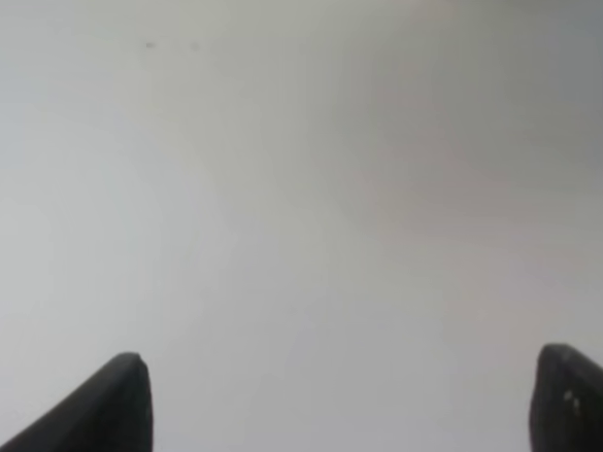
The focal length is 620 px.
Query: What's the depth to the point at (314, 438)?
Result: 21.2 cm
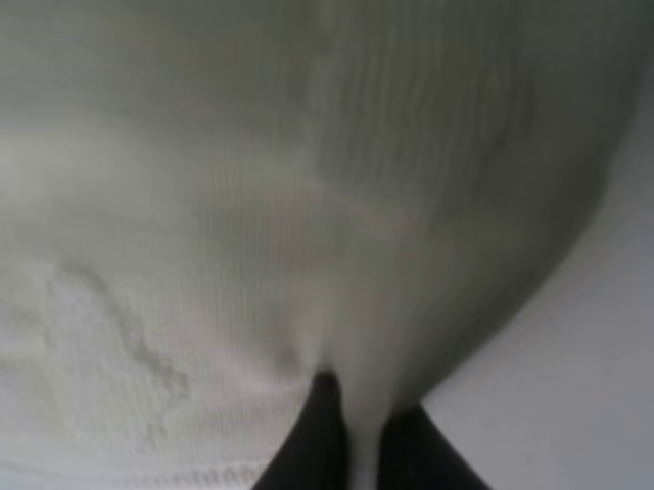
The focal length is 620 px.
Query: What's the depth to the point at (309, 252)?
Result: 10.3 cm
